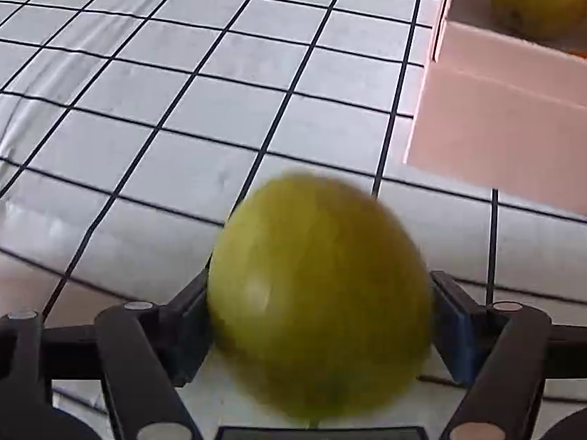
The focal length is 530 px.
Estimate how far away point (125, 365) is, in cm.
7.2
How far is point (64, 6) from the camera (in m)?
0.29
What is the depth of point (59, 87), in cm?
23.3
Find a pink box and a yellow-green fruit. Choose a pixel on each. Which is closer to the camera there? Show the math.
Pink box: at (542, 124), depth ≈ 17.5 cm
Yellow-green fruit: at (321, 303), depth ≈ 9.7 cm
Depths: 9.7 < 17.5
Closer to the camera: yellow-green fruit
